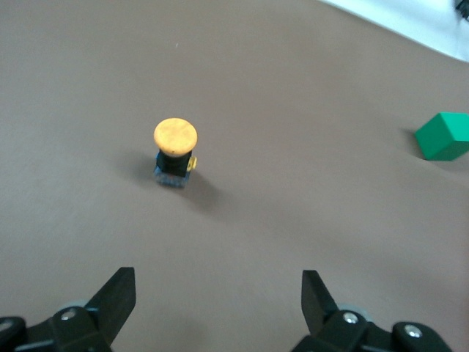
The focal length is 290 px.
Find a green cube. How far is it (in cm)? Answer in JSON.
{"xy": [443, 137], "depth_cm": 38.0}
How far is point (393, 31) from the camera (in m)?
0.54
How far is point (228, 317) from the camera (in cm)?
25.9
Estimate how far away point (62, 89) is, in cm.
33.5
